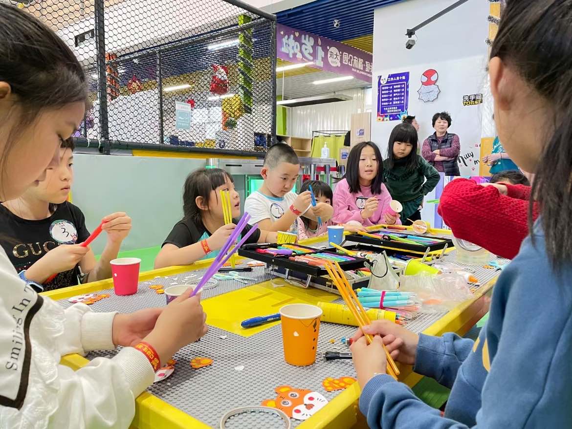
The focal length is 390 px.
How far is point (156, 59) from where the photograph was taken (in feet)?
9.13

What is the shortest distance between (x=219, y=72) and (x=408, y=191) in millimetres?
1695

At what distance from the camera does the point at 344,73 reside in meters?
6.21

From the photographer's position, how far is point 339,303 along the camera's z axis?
970 mm

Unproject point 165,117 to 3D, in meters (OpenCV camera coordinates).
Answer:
(-0.76, -0.61, 2.51)

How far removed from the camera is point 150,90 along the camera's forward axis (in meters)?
2.54

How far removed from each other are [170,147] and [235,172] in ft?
1.69

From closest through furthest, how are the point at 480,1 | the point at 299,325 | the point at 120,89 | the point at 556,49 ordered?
the point at 556,49
the point at 299,325
the point at 120,89
the point at 480,1

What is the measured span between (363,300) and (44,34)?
805 millimetres

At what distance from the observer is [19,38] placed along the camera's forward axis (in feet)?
1.79

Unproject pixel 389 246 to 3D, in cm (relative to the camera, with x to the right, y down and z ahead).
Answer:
(38, 12, 146)

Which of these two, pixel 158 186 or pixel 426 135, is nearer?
pixel 158 186

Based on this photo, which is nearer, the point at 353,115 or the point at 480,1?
the point at 480,1

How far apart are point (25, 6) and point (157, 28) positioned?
66.1 inches

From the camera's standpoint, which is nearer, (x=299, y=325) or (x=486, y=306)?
(x=299, y=325)

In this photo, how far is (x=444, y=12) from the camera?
381 cm

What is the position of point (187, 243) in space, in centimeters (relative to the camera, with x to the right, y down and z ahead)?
(-40, 12, 159)

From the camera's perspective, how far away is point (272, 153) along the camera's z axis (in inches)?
91.0

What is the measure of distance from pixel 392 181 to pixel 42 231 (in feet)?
8.10

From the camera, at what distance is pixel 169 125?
251 centimetres

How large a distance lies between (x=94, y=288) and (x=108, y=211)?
1282 mm

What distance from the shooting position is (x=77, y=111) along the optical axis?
0.66 m

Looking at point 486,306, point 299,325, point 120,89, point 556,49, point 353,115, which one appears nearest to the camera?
point 556,49
